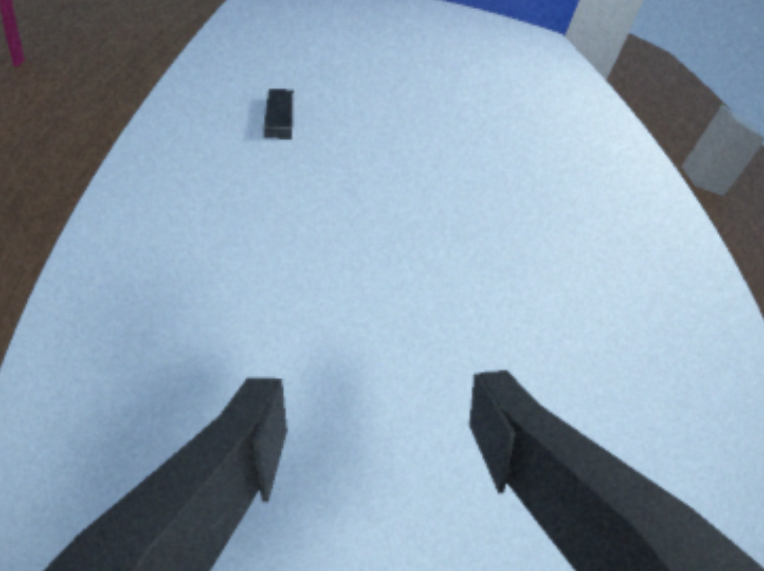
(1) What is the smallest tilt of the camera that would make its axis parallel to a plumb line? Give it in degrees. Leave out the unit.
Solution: 38
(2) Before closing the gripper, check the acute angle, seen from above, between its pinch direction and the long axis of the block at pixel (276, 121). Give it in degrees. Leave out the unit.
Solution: 85
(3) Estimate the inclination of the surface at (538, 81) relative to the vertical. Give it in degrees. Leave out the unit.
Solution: 90
